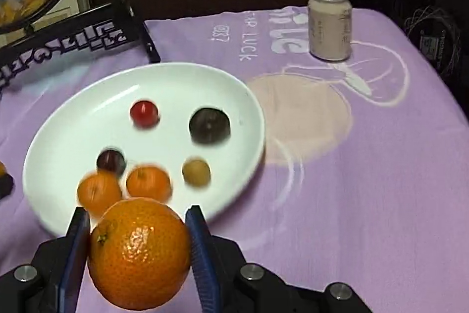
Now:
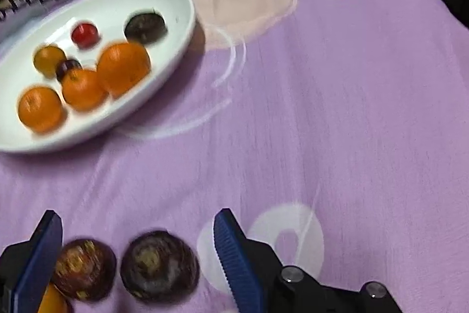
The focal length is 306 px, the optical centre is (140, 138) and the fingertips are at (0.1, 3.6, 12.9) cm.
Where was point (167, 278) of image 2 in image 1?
out of view
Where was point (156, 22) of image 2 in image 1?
[222, 123]
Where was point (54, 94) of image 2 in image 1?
[117, 186]
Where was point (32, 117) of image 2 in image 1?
[94, 204]
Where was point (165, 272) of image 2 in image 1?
out of view
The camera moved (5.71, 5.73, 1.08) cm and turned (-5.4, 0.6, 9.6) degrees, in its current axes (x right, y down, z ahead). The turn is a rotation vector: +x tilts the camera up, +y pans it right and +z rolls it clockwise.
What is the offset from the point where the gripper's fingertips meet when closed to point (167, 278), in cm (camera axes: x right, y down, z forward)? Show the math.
Same point in image 1: out of view, so can't triangulate
Depth by eye ≈ 13.7 cm
Right of the camera ≈ 1.3 cm
Down from the camera ≈ 6.8 cm
From the fingertips = (right, down, depth) − fingertips = (1.3, 6.8, 13.7) − (0.1, 3.6, 12.9) = (1.2, 3.2, 0.8) cm
Would the fingertips close on that exact spot? no
